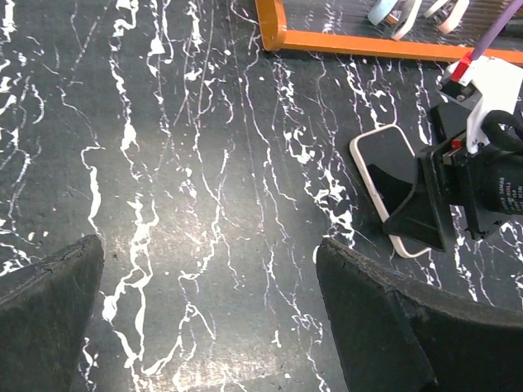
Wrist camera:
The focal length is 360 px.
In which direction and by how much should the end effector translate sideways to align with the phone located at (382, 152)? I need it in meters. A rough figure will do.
Probably 0.21 m to the right.
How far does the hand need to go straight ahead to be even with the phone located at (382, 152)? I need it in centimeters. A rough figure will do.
24 cm forward.
